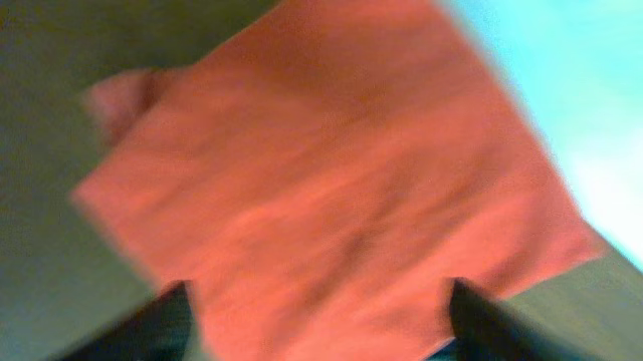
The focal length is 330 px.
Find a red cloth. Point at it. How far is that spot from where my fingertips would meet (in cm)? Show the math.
Where the fingertips would meet: at (319, 296), depth ≈ 9.5 cm
Red cloth: at (325, 176), depth ≈ 17.1 cm
Forward = object depth − fingertip depth = 17.1 − 9.5 = 7.6 cm
Right of the fingertips ≈ 0.2 cm
Down from the fingertips ≈ -3.6 cm
Total distance = √(forward² + right² + down²) = √(7.6² + 0.2² + (-3.6)²) = 8.4 cm
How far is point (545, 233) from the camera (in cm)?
18.9
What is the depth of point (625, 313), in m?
0.34
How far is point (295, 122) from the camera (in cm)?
16.8
